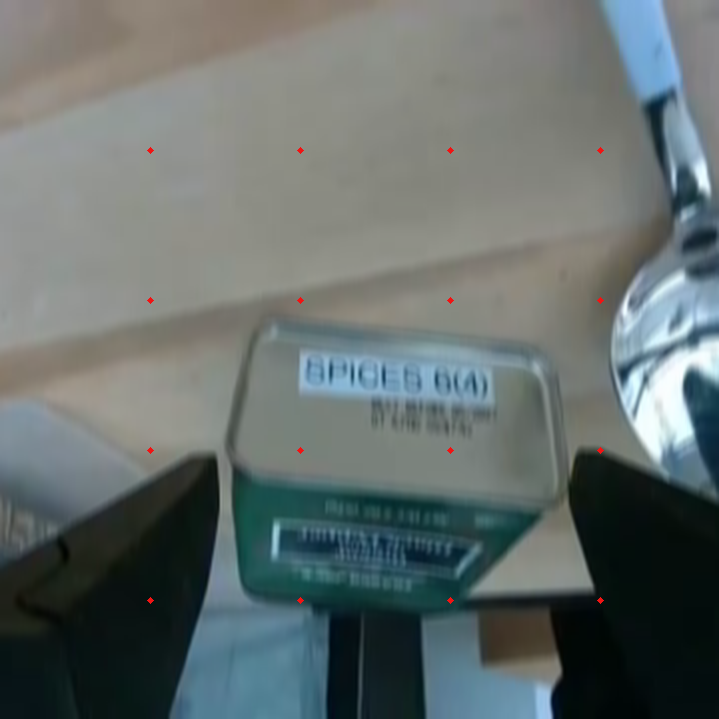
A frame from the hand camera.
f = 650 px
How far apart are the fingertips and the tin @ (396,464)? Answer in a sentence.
The straight-line distance between the gripper tips and the tin @ (396,464) is 0.3 cm.

